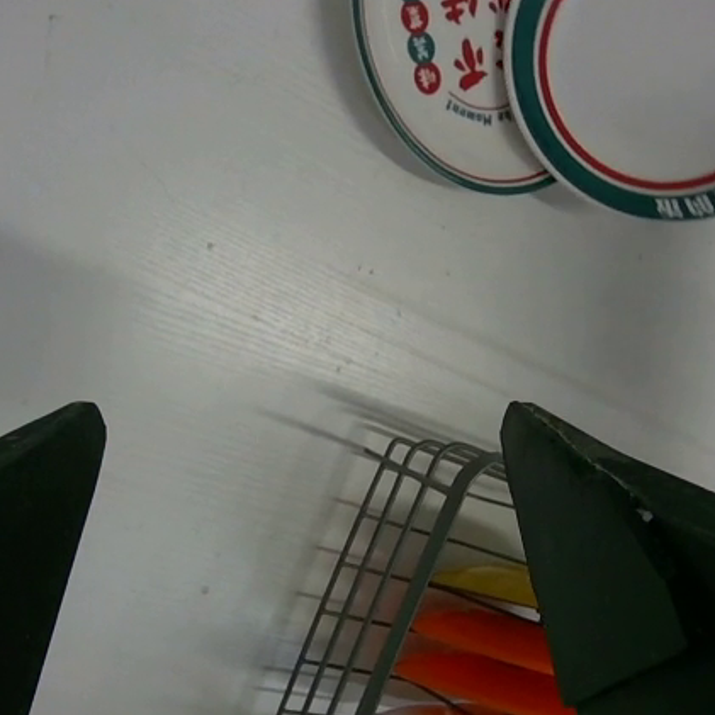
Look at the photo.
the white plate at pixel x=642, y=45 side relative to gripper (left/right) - right
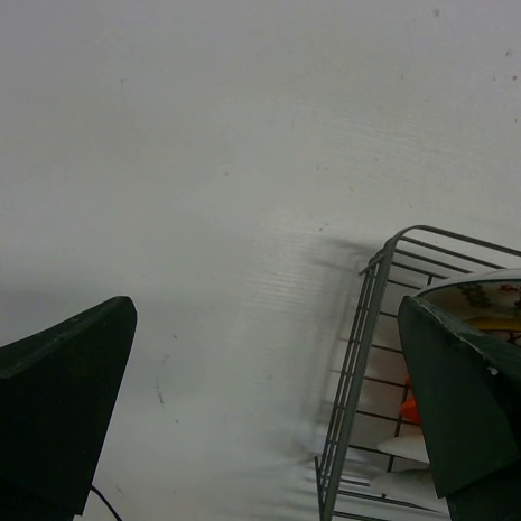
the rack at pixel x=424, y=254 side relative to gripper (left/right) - right
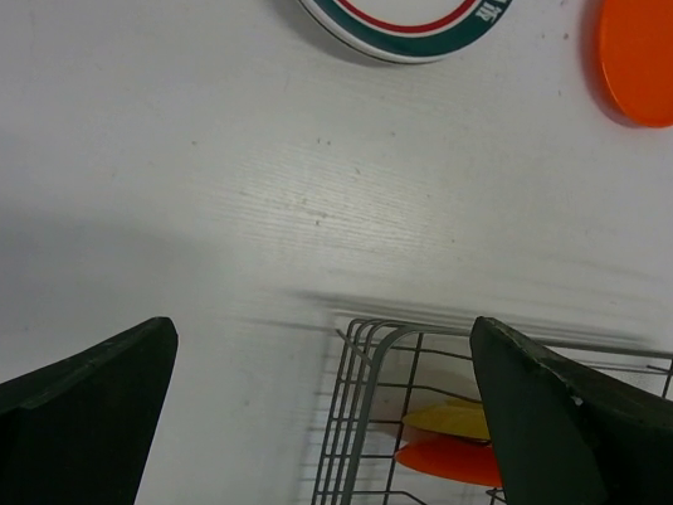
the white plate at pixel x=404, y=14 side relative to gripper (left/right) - right
